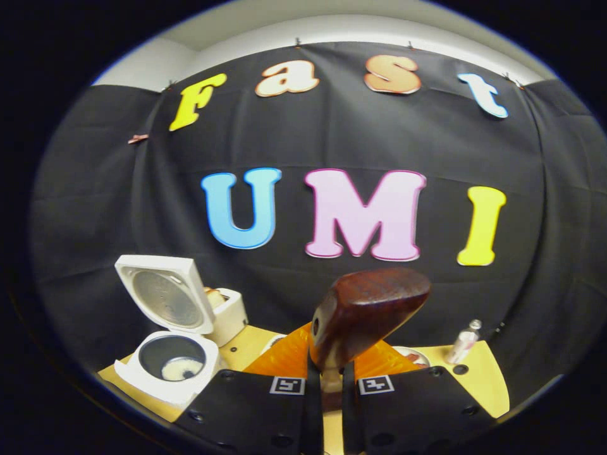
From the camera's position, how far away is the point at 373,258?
605mm

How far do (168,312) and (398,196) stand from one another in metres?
0.740

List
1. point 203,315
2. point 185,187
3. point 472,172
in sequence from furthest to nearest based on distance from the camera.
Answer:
point 185,187 → point 472,172 → point 203,315

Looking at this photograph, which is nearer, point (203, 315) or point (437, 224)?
point (203, 315)

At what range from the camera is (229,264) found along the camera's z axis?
749 millimetres

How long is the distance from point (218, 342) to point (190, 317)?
0.243 meters

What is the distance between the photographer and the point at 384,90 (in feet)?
1.732

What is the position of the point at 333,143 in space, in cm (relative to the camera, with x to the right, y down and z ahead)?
(8.8, -30.5, 58.8)

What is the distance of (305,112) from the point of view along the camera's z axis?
59.6 centimetres

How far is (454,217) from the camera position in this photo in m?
0.518

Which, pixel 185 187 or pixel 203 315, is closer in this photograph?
pixel 203 315

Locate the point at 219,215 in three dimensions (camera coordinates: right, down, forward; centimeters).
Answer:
(-31.6, -5.0, 70.8)

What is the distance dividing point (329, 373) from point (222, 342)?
0.639m

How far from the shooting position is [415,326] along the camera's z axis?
0.583m

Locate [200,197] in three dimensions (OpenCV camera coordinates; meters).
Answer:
(-0.413, -0.135, 0.721)

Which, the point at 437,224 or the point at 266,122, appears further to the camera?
the point at 266,122

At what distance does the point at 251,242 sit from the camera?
691mm

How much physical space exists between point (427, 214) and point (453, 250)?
0.171 meters

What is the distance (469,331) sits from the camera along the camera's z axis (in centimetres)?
33.3

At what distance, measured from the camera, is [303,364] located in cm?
8.1

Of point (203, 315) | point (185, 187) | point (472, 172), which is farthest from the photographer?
point (185, 187)

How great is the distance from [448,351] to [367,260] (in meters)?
0.477

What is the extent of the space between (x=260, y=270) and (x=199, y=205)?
37.8 cm
